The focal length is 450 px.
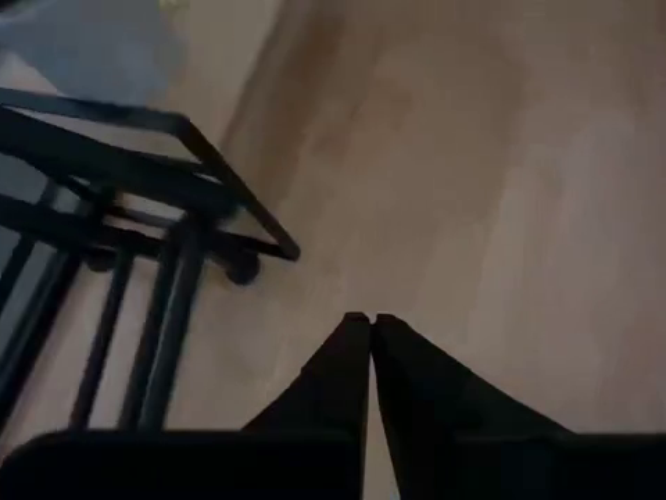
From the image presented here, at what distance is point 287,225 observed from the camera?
1.229ft

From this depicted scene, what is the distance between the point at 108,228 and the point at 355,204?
19.6 centimetres

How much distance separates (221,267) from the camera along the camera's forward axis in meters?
0.377

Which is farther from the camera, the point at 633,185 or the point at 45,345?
the point at 45,345

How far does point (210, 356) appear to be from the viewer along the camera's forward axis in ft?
1.155

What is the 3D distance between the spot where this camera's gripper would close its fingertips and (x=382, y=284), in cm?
23.1

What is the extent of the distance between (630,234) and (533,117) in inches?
4.50

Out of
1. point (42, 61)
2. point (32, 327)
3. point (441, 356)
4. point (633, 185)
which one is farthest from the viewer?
point (32, 327)

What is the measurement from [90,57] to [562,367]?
32.7 centimetres

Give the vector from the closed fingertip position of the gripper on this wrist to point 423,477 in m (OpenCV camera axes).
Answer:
(0.006, 0.015, -0.040)

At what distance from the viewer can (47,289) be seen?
395 millimetres

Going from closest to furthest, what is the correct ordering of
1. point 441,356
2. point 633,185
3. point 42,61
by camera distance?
point 441,356 < point 42,61 < point 633,185

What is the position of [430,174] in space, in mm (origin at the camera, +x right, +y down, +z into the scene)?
(78, -60, 360)

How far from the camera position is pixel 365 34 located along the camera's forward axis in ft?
1.393

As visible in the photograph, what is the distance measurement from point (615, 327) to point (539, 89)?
0.193 m

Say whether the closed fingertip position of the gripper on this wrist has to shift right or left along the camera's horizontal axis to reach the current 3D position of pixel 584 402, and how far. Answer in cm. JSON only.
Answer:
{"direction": "right", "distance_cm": 14.9}

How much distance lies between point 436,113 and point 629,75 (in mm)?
147

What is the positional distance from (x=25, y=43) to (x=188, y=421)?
0.264m

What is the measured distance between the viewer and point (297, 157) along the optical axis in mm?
396

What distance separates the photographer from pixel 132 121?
0.718ft

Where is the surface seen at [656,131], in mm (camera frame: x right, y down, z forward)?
(237, -87, 329)

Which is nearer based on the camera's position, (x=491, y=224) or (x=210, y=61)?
(x=210, y=61)

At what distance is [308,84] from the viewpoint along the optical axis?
42.1 centimetres

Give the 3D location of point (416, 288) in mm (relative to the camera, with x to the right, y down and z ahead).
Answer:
(61, 28, 331)

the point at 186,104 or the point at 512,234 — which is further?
the point at 512,234

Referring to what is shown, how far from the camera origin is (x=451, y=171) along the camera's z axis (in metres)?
0.356

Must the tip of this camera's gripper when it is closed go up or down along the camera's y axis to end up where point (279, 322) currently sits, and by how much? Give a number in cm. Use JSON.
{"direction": "down", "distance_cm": 3.6}
